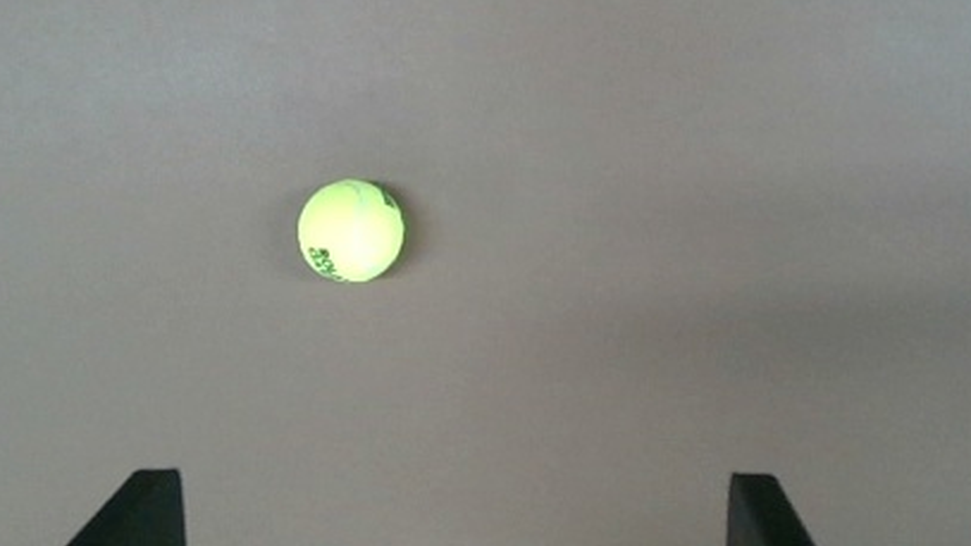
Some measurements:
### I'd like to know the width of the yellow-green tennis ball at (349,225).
approximately 6.6 cm

